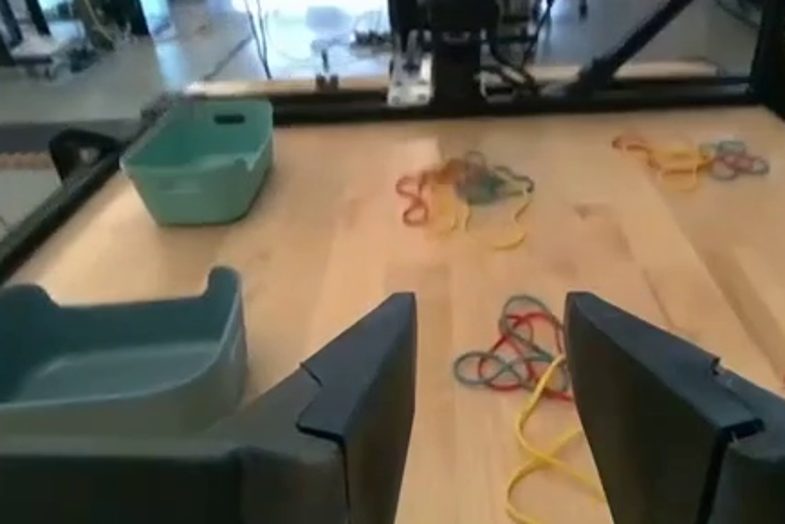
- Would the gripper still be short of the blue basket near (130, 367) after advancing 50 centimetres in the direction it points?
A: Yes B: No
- B
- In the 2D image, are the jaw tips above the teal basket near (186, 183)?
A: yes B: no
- B
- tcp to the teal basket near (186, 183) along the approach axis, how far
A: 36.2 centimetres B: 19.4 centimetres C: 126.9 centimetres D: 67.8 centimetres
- A
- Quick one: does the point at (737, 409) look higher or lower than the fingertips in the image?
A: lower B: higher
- A
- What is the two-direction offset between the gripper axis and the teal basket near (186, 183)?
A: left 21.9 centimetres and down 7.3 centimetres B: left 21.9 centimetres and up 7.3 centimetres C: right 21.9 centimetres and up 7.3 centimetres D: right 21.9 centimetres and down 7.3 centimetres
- A
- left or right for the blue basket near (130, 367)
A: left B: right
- A
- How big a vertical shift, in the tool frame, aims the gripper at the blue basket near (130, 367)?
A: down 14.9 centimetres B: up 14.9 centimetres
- A
